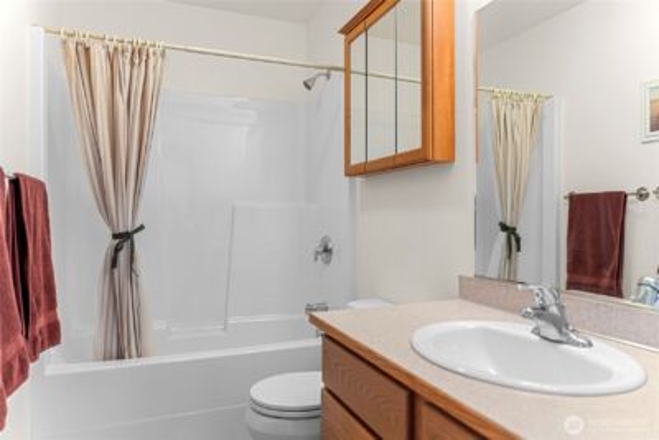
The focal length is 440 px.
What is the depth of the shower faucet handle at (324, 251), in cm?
265.5
